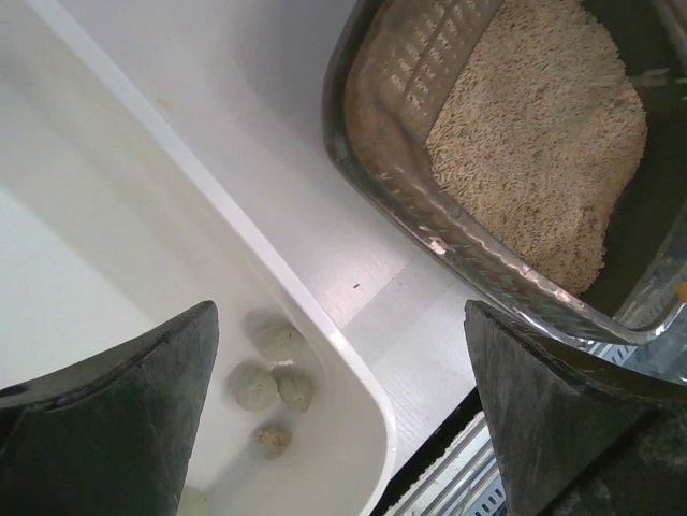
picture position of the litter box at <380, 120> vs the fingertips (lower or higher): Higher
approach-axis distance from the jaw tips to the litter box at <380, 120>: 12.6 cm
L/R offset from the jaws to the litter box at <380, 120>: Right 2.2 cm
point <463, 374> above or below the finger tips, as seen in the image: Below
